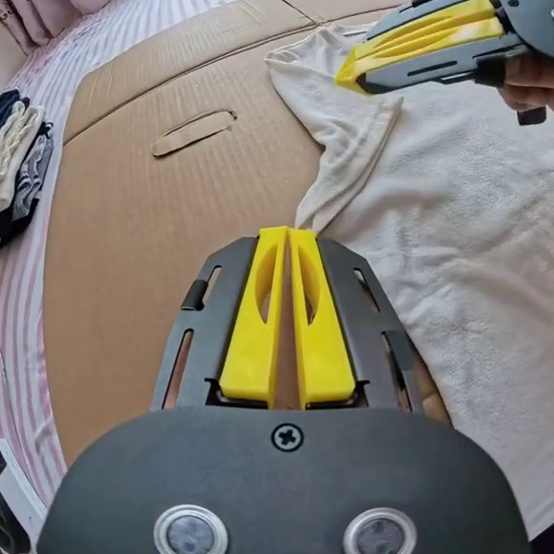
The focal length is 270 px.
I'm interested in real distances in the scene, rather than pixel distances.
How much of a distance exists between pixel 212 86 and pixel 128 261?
30.9 centimetres

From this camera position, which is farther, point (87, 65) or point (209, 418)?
point (87, 65)

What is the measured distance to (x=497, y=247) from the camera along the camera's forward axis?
212 mm

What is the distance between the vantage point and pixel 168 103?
14.56 inches

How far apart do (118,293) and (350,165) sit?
0.297m

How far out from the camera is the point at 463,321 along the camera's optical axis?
20.6 centimetres

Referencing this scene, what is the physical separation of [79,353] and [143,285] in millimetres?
126

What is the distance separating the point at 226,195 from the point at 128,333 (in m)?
0.188

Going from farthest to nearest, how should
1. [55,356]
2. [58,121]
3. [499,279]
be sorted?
[58,121] → [55,356] → [499,279]

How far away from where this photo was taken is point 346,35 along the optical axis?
1.069 ft

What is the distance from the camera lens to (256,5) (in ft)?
1.416

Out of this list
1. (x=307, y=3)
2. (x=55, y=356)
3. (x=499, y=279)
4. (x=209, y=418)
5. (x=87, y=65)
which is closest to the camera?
(x=209, y=418)

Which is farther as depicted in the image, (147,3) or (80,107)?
(147,3)

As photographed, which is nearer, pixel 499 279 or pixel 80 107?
pixel 499 279

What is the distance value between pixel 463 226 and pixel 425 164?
0.262 feet

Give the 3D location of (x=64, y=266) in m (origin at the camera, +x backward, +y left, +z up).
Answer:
(-0.314, 0.303, 0.003)

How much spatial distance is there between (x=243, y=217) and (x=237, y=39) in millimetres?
418

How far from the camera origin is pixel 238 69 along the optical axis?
0.361 metres

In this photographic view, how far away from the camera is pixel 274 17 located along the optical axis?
39.7 cm

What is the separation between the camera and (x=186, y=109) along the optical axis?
0.353 m

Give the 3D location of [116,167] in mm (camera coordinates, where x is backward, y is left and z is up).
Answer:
(-347, 250, 160)

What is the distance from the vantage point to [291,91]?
0.996 feet

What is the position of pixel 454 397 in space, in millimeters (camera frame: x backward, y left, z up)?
(-194, -151, -110)
